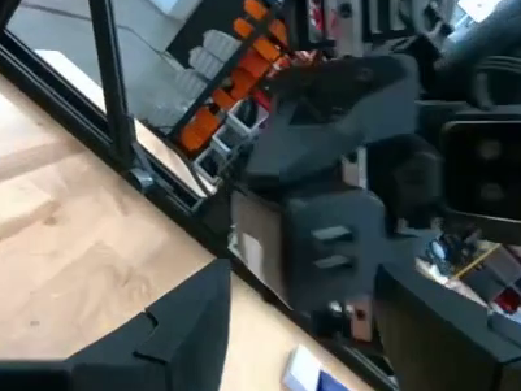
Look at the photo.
1. Check: the block located at (302, 373) lies to the left of the end effector?
no
2. Looking through the gripper camera, what's the vertical distance between the gripper's aim line and the block located at (302, 373)?
down by 27.1 centimeters
3. What distance is the block located at (302, 373) from the camera at?
44.8 centimeters
